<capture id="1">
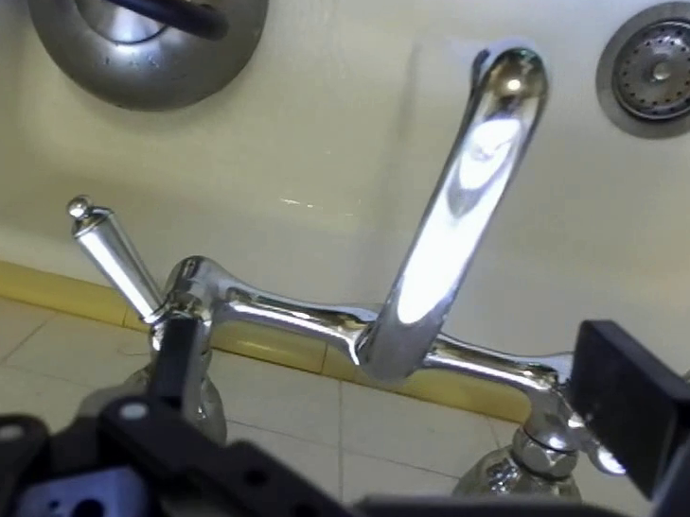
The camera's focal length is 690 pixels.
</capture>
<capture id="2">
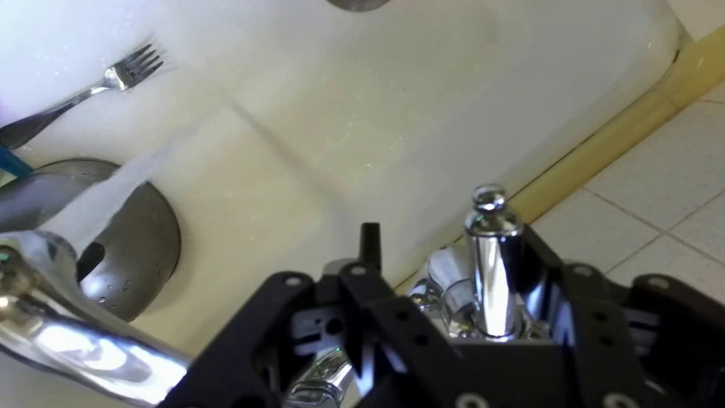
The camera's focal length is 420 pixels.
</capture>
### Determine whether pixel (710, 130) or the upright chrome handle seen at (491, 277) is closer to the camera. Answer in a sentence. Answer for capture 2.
Pixel (710, 130) and the upright chrome handle seen at (491, 277) differ in depth, and the closer of them is the upright chrome handle seen at (491, 277).

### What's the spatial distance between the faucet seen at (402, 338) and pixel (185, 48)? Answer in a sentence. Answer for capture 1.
The direct distance between the faucet seen at (402, 338) and pixel (185, 48) works out to 30.0 cm.

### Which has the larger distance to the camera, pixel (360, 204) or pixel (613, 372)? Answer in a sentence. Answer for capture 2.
Seen from the camera, of pixel (360, 204) and pixel (613, 372) the further one is pixel (360, 204).

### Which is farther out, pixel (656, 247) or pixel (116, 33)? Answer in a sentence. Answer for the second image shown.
Out of pixel (656, 247) and pixel (116, 33), the one further from the camera is pixel (116, 33).

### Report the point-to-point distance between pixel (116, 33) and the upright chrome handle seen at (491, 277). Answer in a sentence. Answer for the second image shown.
The estimated distance from the upright chrome handle seen at (491, 277) to pixel (116, 33) is 46.1 cm.

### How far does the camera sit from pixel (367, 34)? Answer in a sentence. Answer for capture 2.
Pixel (367, 34) sits 45.9 cm from the camera.

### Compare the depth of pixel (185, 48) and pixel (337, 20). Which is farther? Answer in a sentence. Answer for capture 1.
Seen from the camera, of pixel (185, 48) and pixel (337, 20) the further one is pixel (337, 20).

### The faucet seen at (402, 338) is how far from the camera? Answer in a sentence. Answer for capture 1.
The faucet seen at (402, 338) appears at a camera distance of 32.2 cm.

